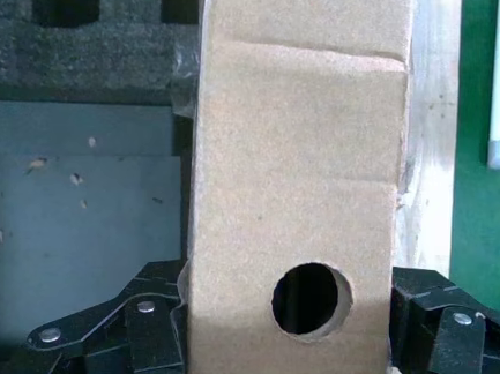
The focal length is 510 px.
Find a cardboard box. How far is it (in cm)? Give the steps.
Position in the image: (301, 122)
Edge pixels: (191, 203), (394, 214)
Size in pixels = sqrt((394 - 191)**2 + (214 - 203)**2) = 203 px
Physical size ~ 5.0 cm
Distance from the camera = focal length * physical size / size in pixels = 510 * 5.0 / 203 = 12.6 cm
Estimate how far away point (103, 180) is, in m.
0.408
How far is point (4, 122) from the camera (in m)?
0.374
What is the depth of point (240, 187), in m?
0.121
